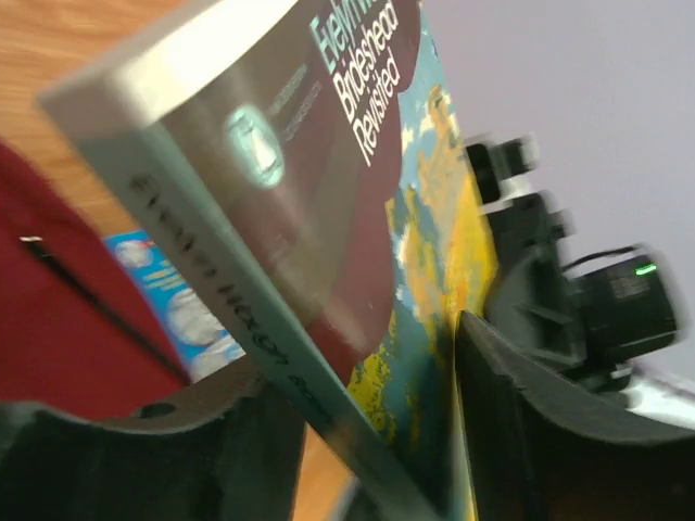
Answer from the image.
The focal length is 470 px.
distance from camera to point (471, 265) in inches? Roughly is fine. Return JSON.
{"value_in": 7}
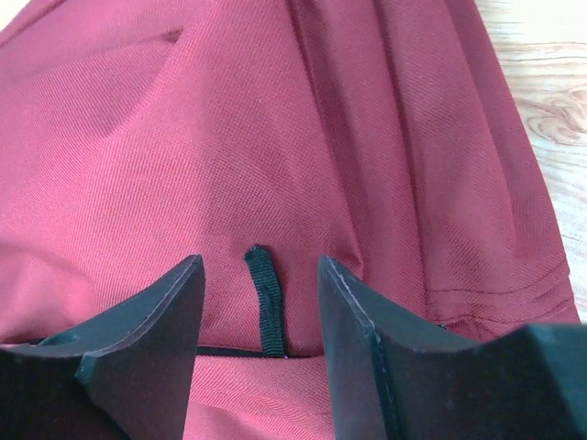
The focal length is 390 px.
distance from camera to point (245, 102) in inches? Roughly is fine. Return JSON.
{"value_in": 6}
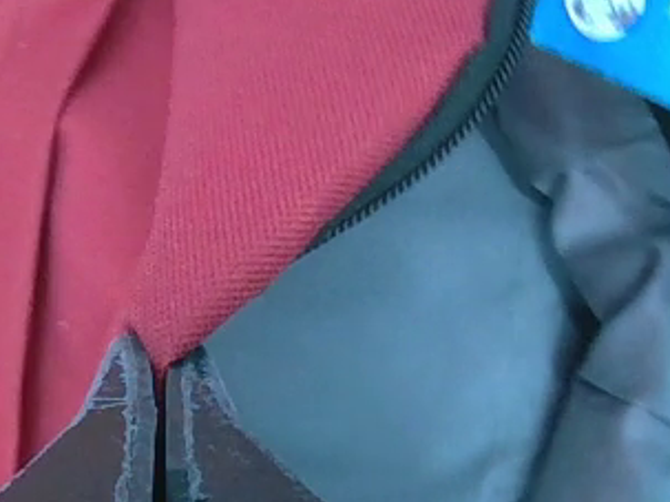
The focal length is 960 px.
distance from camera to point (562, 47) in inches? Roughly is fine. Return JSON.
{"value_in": 11}
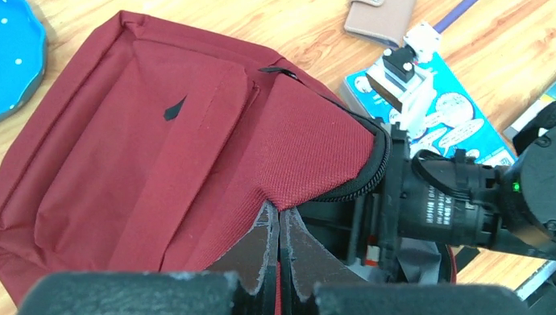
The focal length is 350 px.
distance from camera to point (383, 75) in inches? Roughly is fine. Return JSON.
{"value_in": 10}
